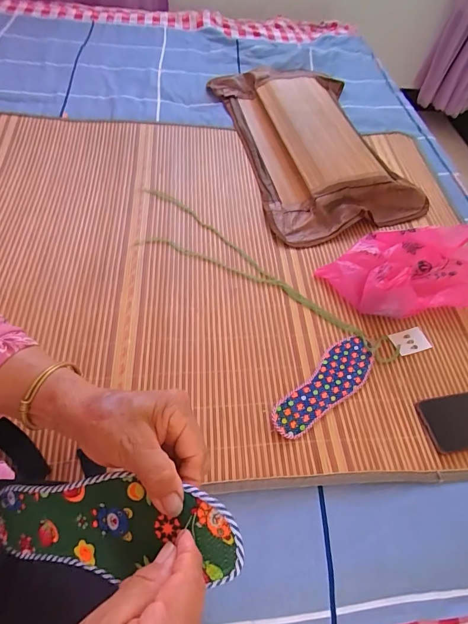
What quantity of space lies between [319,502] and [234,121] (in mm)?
890

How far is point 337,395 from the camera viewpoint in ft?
1.70

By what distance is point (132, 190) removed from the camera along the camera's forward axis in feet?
2.43

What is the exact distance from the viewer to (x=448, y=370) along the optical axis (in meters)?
0.55

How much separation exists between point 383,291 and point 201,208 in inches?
15.78

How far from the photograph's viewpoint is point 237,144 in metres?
0.86

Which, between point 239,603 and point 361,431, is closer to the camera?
point 239,603

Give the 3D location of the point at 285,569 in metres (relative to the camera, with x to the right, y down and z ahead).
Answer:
(0.061, 0.306, 0.410)

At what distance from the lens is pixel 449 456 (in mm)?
479

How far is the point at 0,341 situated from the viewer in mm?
290

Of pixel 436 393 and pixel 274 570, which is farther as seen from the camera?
pixel 436 393

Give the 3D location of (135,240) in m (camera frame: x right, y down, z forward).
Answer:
(-0.193, -0.141, 0.675)

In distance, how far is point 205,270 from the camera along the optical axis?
65.1 cm

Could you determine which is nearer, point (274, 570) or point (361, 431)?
point (274, 570)

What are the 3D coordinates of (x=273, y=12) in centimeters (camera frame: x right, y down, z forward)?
(14.9, -112.1, 129.1)

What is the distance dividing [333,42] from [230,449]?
1.34m

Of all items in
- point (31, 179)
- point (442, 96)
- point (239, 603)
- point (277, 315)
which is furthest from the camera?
point (442, 96)

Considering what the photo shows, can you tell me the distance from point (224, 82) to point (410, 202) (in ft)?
1.99

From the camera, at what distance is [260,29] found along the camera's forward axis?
1.18 meters

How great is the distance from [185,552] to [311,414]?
0.32 m

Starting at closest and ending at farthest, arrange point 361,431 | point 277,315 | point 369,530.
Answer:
1. point 369,530
2. point 361,431
3. point 277,315

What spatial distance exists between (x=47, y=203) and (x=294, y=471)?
68.6 cm

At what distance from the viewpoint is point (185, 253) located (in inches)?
25.96
